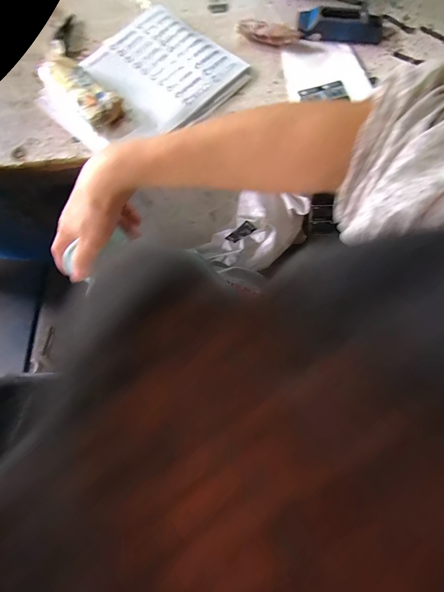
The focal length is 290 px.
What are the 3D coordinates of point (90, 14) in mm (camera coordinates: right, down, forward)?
(-227, -485, 497)

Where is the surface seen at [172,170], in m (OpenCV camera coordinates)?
(-0.038, -0.096, 0.222)

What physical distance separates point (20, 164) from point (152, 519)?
0.699m

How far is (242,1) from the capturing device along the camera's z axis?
48.9 centimetres

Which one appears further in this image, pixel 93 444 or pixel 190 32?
pixel 93 444

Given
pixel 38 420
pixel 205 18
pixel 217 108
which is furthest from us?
pixel 38 420

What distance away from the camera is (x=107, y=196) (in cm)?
23.6

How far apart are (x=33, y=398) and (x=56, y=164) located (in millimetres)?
450

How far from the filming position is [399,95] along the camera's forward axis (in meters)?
0.173

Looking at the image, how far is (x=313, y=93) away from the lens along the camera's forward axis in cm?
43.1

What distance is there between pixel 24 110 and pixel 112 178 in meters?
0.361

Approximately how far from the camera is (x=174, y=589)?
53.3 centimetres

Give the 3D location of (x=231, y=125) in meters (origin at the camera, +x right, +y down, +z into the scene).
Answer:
(0.007, -0.122, 0.207)

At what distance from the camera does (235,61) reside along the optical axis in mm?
451

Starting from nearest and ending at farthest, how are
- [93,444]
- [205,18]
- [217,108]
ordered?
[217,108], [205,18], [93,444]

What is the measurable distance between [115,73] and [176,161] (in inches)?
13.29

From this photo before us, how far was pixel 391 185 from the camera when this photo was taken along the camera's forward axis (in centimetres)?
17.2

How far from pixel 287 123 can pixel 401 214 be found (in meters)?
0.102

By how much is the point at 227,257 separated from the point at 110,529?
575 millimetres

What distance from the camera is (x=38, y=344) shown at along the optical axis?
0.993 metres

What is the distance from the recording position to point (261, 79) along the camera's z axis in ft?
1.488

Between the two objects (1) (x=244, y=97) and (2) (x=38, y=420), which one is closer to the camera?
(1) (x=244, y=97)
